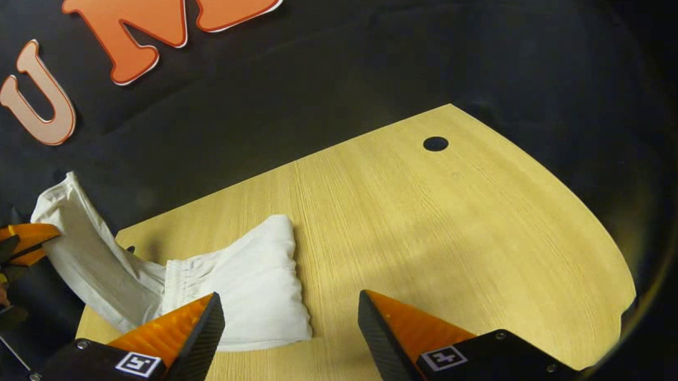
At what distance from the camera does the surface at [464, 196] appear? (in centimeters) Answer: 39.9
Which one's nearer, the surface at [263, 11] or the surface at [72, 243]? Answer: surface at [72, 243]
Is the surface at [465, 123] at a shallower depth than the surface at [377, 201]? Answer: nope
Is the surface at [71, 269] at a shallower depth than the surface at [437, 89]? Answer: yep
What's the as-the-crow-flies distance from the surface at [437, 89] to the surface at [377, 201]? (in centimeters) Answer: 34.6
